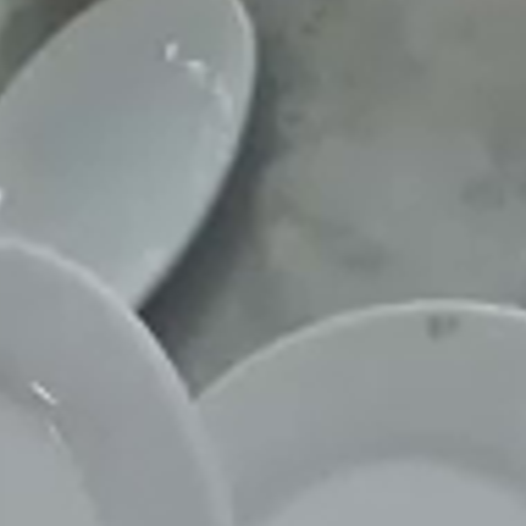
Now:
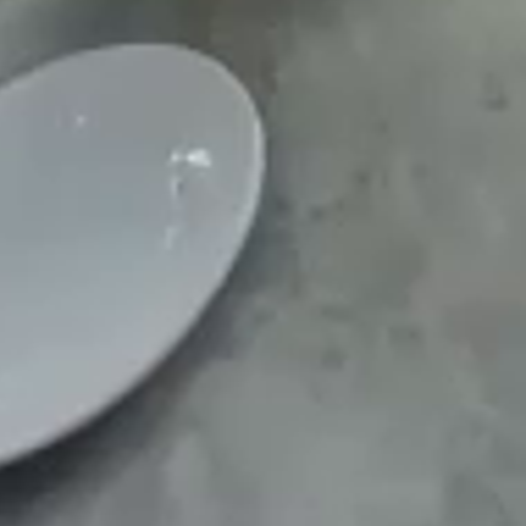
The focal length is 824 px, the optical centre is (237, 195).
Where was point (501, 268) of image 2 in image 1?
out of view
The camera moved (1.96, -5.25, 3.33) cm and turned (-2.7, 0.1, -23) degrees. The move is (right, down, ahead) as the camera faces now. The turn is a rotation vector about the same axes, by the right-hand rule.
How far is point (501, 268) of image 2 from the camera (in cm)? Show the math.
Match in image 1: out of view, so can't triangulate
Depth: about 17.3 cm
